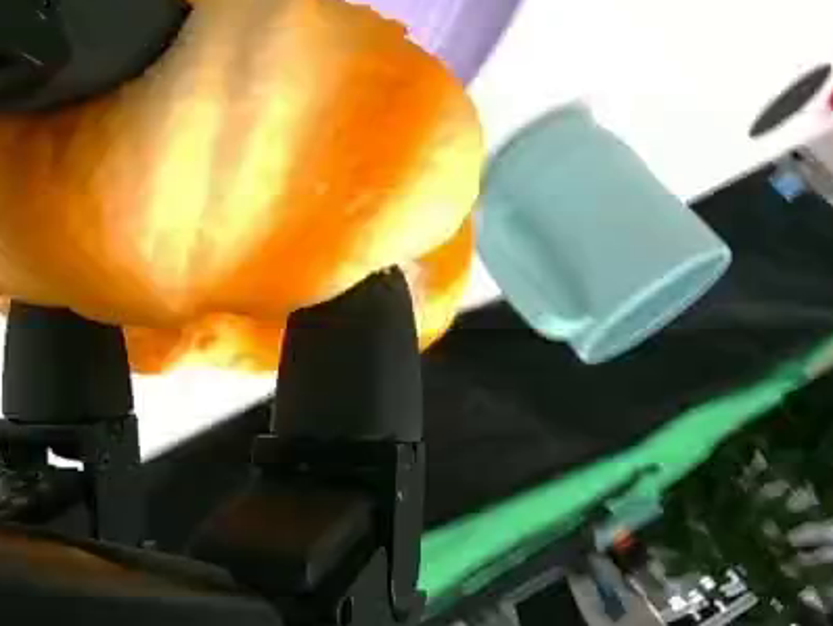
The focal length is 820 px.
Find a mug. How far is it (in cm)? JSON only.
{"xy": [599, 241], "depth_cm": 34.9}
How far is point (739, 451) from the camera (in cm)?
350.0
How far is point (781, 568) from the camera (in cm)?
338.2
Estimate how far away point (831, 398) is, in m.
3.225
